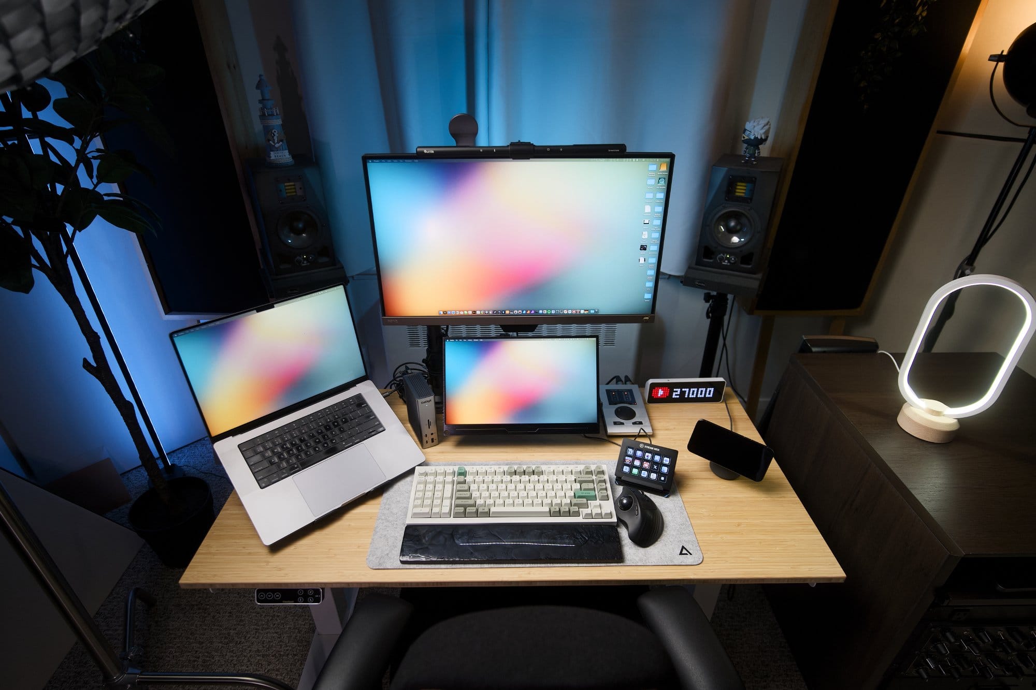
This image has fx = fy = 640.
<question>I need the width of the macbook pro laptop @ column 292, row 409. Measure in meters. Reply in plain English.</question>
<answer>About 0.33m, judging by the image.</answer>
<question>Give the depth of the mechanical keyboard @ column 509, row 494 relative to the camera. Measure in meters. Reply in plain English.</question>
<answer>It's roughly 1.21m from the lens.</answer>
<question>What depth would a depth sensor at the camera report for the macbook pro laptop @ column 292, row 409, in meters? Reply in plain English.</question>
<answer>Looks like 1.29m.</answer>
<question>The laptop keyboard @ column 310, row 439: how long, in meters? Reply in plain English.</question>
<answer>0.27m or so.</answer>
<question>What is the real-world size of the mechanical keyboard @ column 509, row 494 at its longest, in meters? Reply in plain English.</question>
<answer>About 0.38m.</answer>
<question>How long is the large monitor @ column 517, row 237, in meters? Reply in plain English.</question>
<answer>I'd put the large monitor @ column 517, row 237 at 0.59m.</answer>
